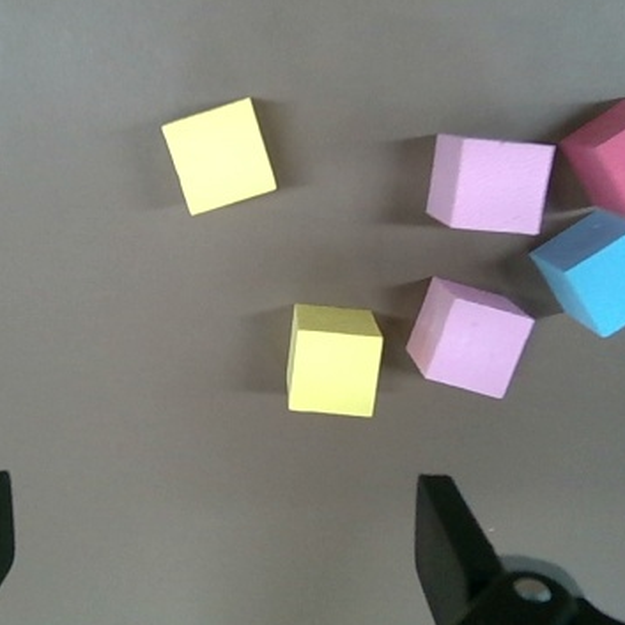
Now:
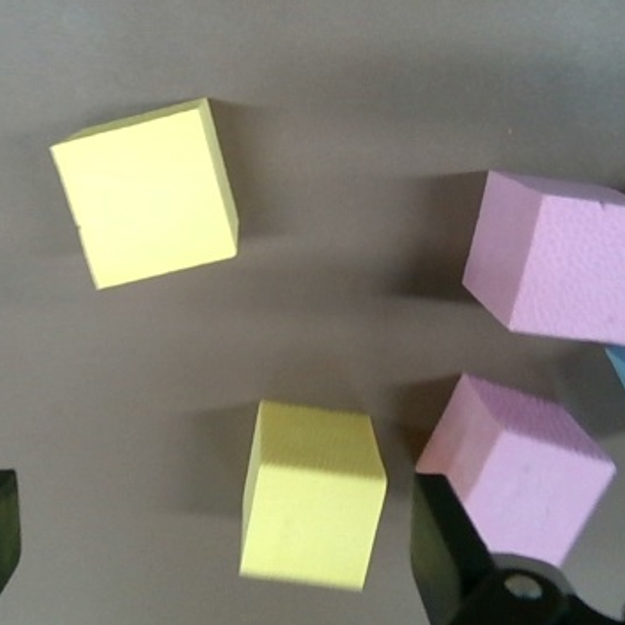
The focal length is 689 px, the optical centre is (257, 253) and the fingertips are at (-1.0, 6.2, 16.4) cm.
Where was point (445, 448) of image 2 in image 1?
[423, 327]
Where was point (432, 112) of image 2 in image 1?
[398, 98]
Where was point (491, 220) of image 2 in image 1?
[439, 164]
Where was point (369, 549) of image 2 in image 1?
[374, 389]
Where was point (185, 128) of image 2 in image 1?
[242, 112]
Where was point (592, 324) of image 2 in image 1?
[504, 221]
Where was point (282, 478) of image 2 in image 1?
[313, 339]
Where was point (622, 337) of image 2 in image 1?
[525, 229]
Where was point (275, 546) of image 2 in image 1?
[311, 389]
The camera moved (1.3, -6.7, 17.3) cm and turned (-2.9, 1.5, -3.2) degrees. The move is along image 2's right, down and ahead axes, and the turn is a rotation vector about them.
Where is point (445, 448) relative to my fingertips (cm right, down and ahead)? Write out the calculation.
In image 1: (423, 327)
Lens distortion: small
With the camera's turn undone = (423, 327) rotated by (2.9, -1.5, 3.2) degrees = (400, 300)
Shift in y = 300 − 448 = -148 px
Pixels from centre = 300 − 253 = 47 px
Depth = (focal length × move down − pixels from centre × move ahead) ÷ shift = (689 × (-6.7) − 47 × 17.3) ÷ (-148) = (-4616.3 − 813.1) ÷ (-148) = -5429.4 ÷ (-148) = 36.7 cm
Right of the camera = (x − centre x) × depth ÷ focal length = (445 − 257) × 36.7 ÷ 689 = 10.0 cm
Down from the camera = (y − centre y) × depth ÷ focal length = (448 − 253) × 36.7 ÷ 689 = 10.4 cm
From the fingertips = (right, down, depth) − fingertips = (10.0, 10.4, 36.7) − (-1.0, 6.2, 16.4) = (11.0, 4.2, 20.3) cm
Between the fingers? no
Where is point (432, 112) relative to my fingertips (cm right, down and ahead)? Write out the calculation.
In image 1: (398, 98)
Lens distortion: small
With the camera's turn undone = (398, 98) rotated by (2.9, -1.5, 3.2) degrees = (390, 70)
Shift in x = 390 − 432 = -42 px
Pixels from centre = 390 − 257 = 133 px
Depth = (focal length × move right − pixels from centre × move ahead) ÷ shift = (689 × 1.3 − 133 × 17.3) ÷ (-42) = (895.7 − 2300.9) ÷ (-42) = -1405.2 ÷ (-42) = 33.5 cm
Right of the camera = (x − centre x) × depth ÷ focal length = (432 − 257) × 33.5 ÷ 689 = 8.5 cm
Down from the camera = (y − centre y) × depth ÷ focal length = (112 − 253) × 33.5 ÷ 689 = -6.9 cm
From the fingertips = (right, down, depth) − fingertips = (8.5, -6.9, 33.5) − (-1.0, 6.2, 16.4) = (9.5, -13.1, 17.1) cm
Between the fingers? no
